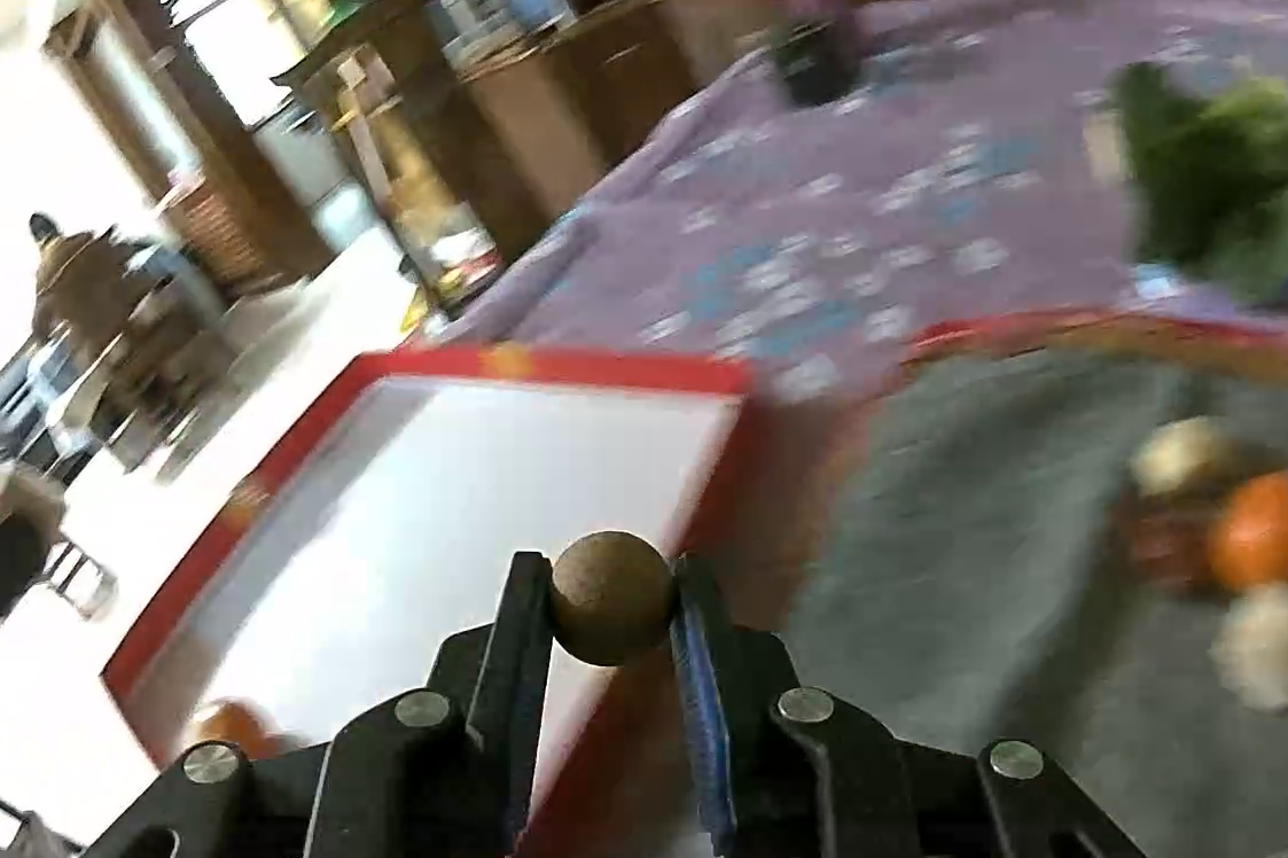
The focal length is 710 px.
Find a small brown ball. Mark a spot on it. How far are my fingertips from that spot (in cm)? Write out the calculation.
Where the fingertips would meet: pixel (611, 585), depth ≈ 12.9 cm
Small brown ball: pixel (614, 597), depth ≈ 10.8 cm
Ahead = object depth - fingertip depth = 10.8 - 12.9 = -2.1 cm
Right of the fingertips ≈ 0.0 cm
Down from the fingertips ≈ -0.4 cm
Total distance = sqrt(ahead^2 + right^2 + down^2) = sqrt((-2.1)^2 + 0.0^2 + (-0.4)^2) = 2.1 cm
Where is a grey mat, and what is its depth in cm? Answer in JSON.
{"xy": [1047, 637], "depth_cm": 15.6}
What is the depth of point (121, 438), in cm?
298.6
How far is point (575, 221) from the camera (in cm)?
50.0
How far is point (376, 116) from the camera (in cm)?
203.0
